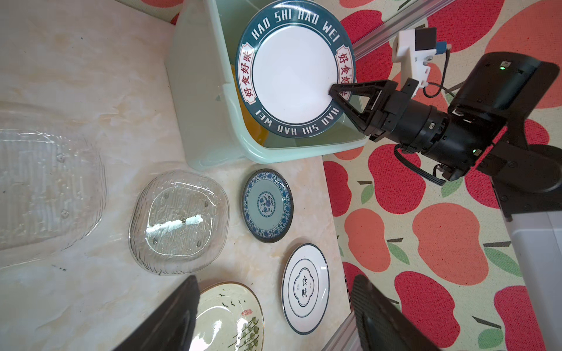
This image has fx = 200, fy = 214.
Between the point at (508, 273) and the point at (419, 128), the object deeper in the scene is the point at (508, 273).
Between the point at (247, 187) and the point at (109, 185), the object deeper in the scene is the point at (247, 187).
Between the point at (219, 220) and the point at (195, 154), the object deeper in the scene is the point at (219, 220).
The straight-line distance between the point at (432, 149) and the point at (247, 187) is 0.310 m.
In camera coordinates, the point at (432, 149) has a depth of 0.259 m.
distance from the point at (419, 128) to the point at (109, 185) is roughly 0.417 m
